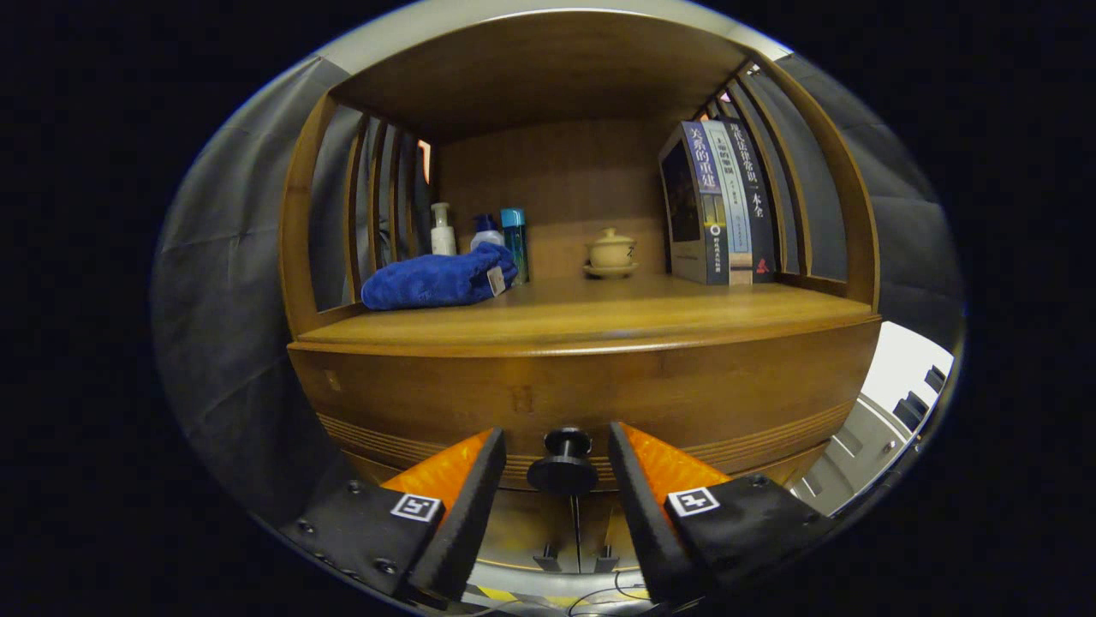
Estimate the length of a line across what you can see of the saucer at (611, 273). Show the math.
Real size ≈ 7.6 cm
Opposite edges: (586, 271), (634, 270)
Apparent size = √((634 - 586)² + (271 - 270)²) = 48 px
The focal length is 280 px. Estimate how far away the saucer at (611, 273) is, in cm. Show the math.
Distance = focal length × real size / apparent size = 280 × 7.6 / 48 = 44.3 cm
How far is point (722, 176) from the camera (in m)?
0.26
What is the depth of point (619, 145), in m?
0.45
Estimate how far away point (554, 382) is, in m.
0.16
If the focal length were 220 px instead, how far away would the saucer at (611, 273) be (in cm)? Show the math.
Distance = focal length × real size / apparent size = 220 × 7.6 / 48 = 34.8 cm
